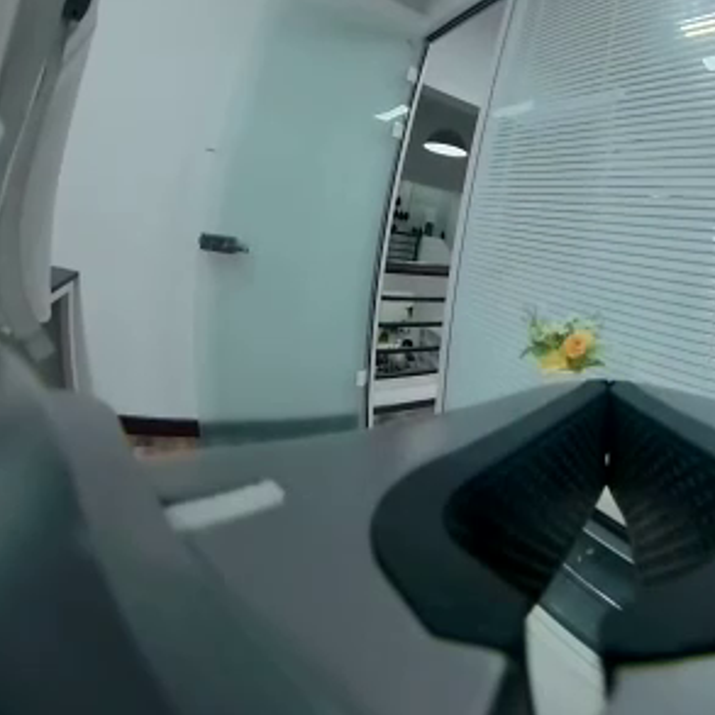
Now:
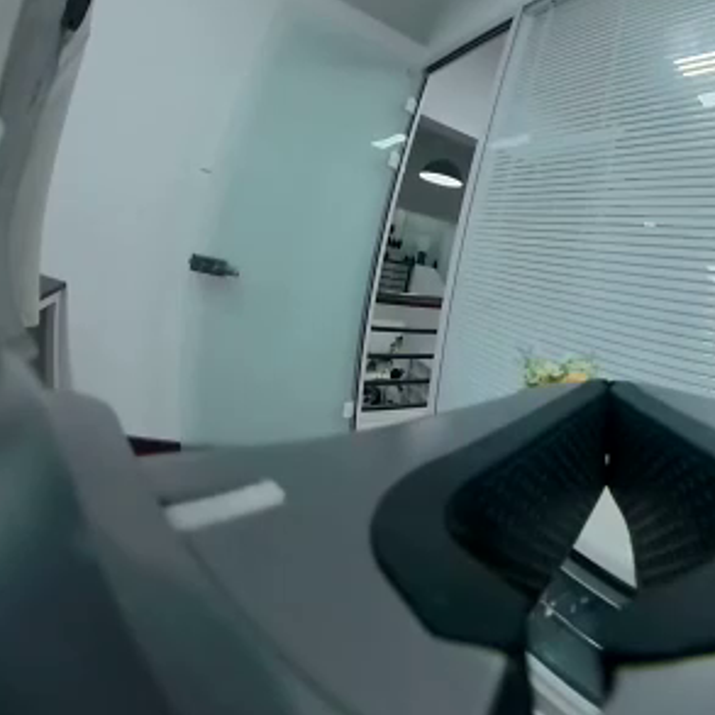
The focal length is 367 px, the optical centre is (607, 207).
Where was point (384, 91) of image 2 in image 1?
[385, 62]
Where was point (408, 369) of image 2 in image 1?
[419, 337]
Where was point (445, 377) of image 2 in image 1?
[454, 343]
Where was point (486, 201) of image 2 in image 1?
[490, 169]
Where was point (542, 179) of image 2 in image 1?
[546, 144]
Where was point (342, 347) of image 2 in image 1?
[353, 320]
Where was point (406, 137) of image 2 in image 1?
[408, 108]
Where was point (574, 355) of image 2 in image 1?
[579, 315]
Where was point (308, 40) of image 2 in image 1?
[306, 14]
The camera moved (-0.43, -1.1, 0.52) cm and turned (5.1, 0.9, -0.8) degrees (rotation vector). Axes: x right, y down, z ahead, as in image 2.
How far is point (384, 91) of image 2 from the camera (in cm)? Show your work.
In image 1: (385, 62)
Lens distortion: too large to triangulate
Depth ≈ 187.6 cm
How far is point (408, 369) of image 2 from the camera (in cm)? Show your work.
In image 1: (419, 337)
Lens distortion: too large to triangulate
Depth ≈ 226.3 cm
